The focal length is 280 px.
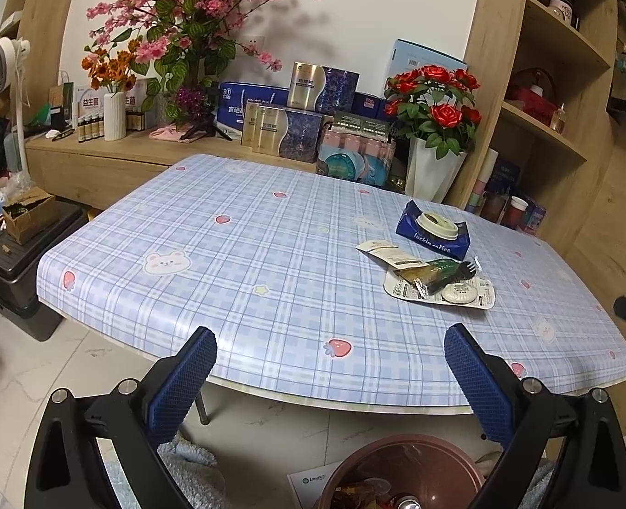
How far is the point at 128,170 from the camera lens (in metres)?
0.79

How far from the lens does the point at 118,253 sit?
1.106 feet

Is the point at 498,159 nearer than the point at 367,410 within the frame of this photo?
No

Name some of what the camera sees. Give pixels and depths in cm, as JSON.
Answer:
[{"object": "blue coffee carton", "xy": [453, 247], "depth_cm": 48.9}, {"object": "table", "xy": [220, 271], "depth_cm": 35.7}, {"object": "plaid tablecloth", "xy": [284, 262], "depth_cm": 40.0}]

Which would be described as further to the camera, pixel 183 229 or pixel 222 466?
pixel 222 466

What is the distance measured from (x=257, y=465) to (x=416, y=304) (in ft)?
1.78

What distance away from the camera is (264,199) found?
0.56m

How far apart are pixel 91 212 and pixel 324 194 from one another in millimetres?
1027

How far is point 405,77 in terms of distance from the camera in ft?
2.19

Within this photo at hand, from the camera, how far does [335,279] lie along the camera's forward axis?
390 mm

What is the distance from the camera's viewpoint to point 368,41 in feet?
2.69

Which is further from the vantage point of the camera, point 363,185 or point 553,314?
point 363,185

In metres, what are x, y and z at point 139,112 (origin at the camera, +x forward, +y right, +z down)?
(0.956, -0.773, -0.612)

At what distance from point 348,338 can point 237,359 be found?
0.405 feet

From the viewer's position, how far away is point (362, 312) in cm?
34.7

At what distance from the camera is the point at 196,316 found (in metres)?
0.29

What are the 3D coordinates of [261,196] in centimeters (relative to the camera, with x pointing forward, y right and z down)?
(56.4, -10.5, -11.8)

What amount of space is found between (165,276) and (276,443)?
0.53 m
